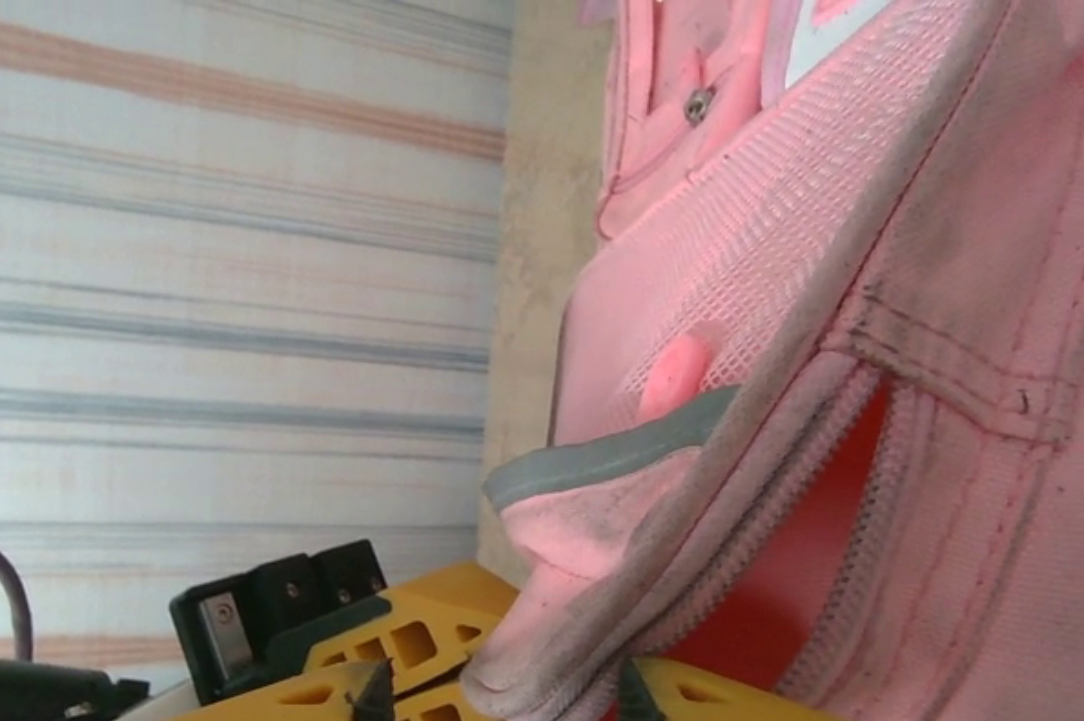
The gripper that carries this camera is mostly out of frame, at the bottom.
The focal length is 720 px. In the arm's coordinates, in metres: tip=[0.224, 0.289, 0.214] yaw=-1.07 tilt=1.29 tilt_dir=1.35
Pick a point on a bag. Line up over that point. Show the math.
Bag: at (868, 581)
Where the gripper would land: (843, 673)
Gap right in the image ~ 0.010 m
Gap up in the image ~ 0.015 m
Image right, in the arm's axes = (cos(yaw), sin(yaw)) = (cos(-1.07), sin(-1.07)) = (0.480, -0.877)
Image up, in the arm's axes = (-sin(yaw), cos(yaw)) = (0.877, 0.480)
Move = gap right * image right + gap up * image up = 0.010 * (0.480, -0.877) + 0.015 * (0.877, 0.480) = (0.018, -0.002) m
New position = tip + move = (0.224, 0.289) + (0.018, -0.002) = (0.242, 0.287) m
Length of the move = sqrt(0.018**2 + (-0.002)**2) = 0.018 m
Already lined up (within 0.02 m)? 0.018 < 0.02, so yes
